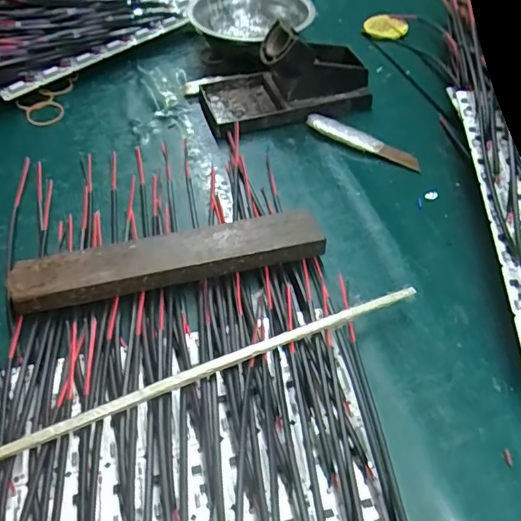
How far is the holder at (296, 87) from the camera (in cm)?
45.4
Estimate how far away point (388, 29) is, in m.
0.551
